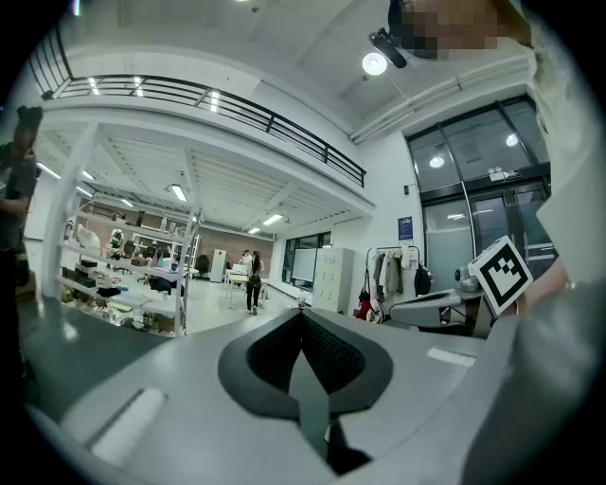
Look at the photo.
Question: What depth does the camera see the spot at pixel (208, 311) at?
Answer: 2.75 meters.

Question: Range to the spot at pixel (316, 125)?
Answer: Its depth is about 2.96 meters.

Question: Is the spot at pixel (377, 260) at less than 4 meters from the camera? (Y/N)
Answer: Y

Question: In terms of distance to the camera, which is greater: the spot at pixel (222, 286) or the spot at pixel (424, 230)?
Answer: My answer is the spot at pixel (222, 286).

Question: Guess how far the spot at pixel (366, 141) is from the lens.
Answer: Its depth is about 3.69 meters.

